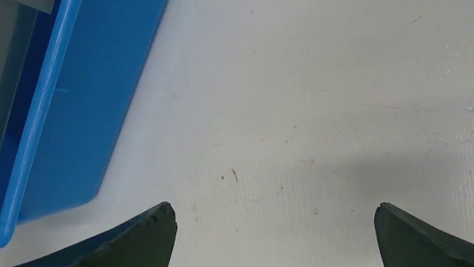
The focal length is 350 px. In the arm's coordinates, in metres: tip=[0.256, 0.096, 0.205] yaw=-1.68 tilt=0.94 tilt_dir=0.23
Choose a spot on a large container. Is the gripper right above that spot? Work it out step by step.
Large container: pixel (87, 52)
Going straight down, the gripper lands at: (361, 184)
Offset right in the image ≈ -0.246 m
Offset up in the image ≈ 0.127 m
Image right, in the arm's axes = (cos(yaw), sin(yaw)) = (cos(-1.68), sin(-1.68)) = (-0.109, -0.994)
Image up, in the arm's axes = (-sin(yaw), cos(yaw)) = (0.994, -0.109)
Move = offset right × image right + offset up × image up = -0.246 × (-0.109, -0.994) + 0.127 × (0.994, -0.109) = (0.153, 0.231) m
Target = tip + move = (0.256, 0.096) + (0.153, 0.231) = (0.409, 0.327) m
Distance to move = √(0.153² + 0.231²) = 0.277 m
Lined up (within 0.02 m)? 0.277 ≥ 0.02, so no
